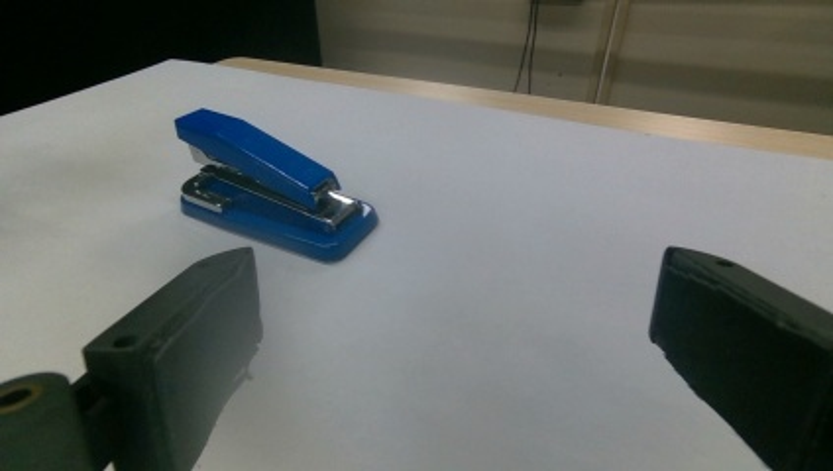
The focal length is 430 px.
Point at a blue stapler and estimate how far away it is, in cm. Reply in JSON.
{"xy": [262, 191], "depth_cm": 25.6}
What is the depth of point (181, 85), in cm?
49.0
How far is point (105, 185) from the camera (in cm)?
31.8
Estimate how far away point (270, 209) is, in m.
0.255
